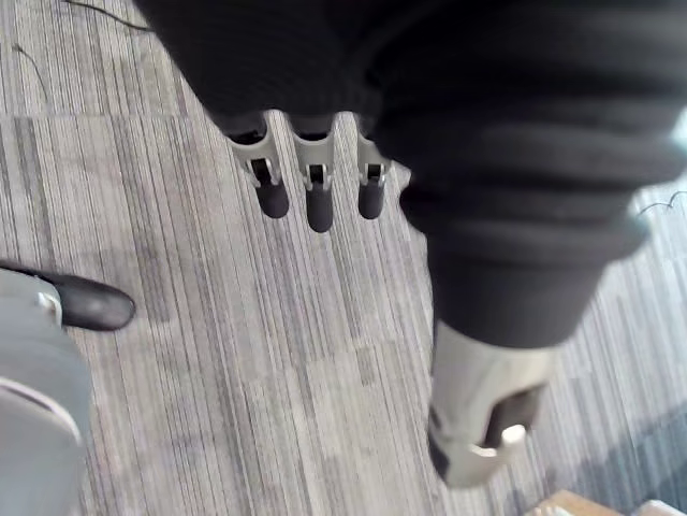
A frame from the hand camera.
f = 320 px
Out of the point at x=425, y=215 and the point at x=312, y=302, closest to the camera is the point at x=425, y=215.
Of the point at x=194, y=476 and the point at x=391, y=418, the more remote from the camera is the point at x=391, y=418.
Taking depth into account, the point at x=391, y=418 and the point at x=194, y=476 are 33.5 cm apart.
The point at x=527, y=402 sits 6.6 cm from the camera.
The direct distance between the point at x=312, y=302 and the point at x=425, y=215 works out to 53.4 cm.
